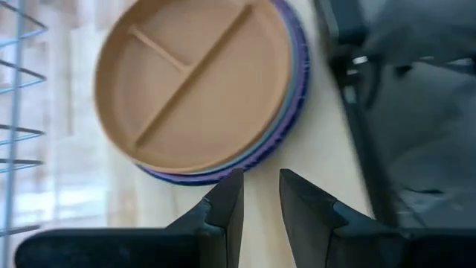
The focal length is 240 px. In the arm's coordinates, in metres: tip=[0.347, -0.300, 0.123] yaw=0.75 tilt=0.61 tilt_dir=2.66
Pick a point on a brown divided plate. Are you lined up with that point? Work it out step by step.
Brown divided plate: pixel (195, 78)
Going straight down, the gripper lands at: (281, 184)
Offset right in the image ≈ -0.071 m
Offset up in the image ≈ 0.095 m
Image right, in the arm's axes = (cos(yaw), sin(yaw)) = (cos(0.75), sin(0.75)) = (0.732, 0.682)
Image up, in the arm's axes = (-sin(yaw), cos(yaw)) = (-0.682, 0.732)
Move = offset right · image right + offset up · image up = -0.071 · (0.732, 0.682) + 0.095 · (-0.682, 0.732) = (-0.117, 0.021) m
Target = tip + move = (0.347, -0.300) + (-0.117, 0.021) = (0.230, -0.279) m
Distance to move = √((-0.117)² + 0.021²) = 0.119 m
Lined up (within 0.02 m)? 0.119 ≥ 0.02, so no
